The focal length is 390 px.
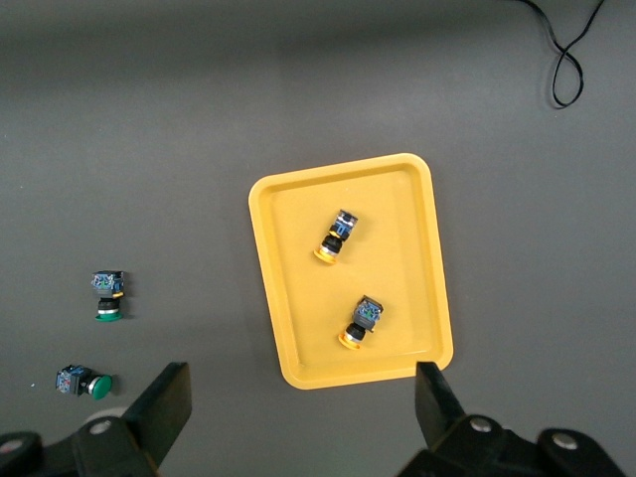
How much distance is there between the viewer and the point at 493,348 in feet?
1.975

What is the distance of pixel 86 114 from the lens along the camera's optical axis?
596mm

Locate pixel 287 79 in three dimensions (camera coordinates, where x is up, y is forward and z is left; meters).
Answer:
(0.238, 0.566, 0.049)

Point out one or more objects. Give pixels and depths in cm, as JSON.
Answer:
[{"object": "yellow tray", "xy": [309, 368], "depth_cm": 62.2}]

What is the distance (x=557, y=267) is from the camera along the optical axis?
1.892 ft

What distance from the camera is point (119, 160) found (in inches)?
23.72

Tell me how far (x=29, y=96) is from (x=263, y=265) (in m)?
0.457

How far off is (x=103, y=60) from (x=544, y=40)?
0.646 m

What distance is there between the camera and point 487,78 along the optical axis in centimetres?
54.6

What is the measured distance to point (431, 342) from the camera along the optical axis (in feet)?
1.982

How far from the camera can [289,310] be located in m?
0.614

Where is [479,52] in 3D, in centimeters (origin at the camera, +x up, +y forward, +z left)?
(26.7, 54.2, -22.6)

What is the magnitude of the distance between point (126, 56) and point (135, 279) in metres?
0.349

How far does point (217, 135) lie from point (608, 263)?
2.038 feet

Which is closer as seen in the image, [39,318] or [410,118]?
[410,118]

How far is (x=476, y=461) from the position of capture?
0.090 meters

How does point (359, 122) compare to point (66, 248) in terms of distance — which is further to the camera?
point (66, 248)

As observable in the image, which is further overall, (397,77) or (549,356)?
(549,356)
